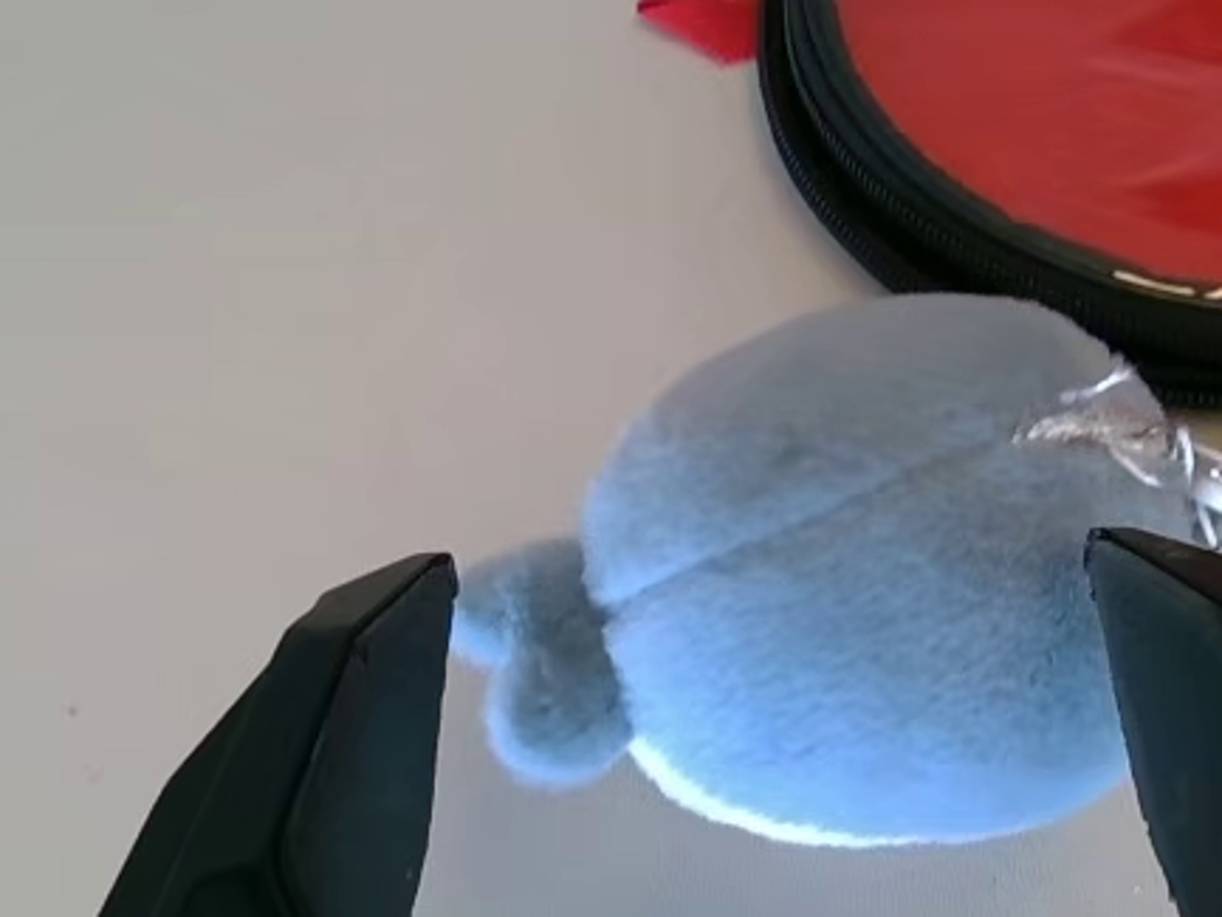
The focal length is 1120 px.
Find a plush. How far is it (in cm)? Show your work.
Location: (814, 602)
Edges: (822, 314), (822, 842)
Size in pixels = 842 - 314 = 528 px
Physical size ≈ 6.9 cm
Distance = focal length · physical size / size in pixels = 1120 · 6.9 / 528 = 14.6 cm
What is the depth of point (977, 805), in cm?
13.8
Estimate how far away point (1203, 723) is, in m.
0.096
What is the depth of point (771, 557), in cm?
13.6
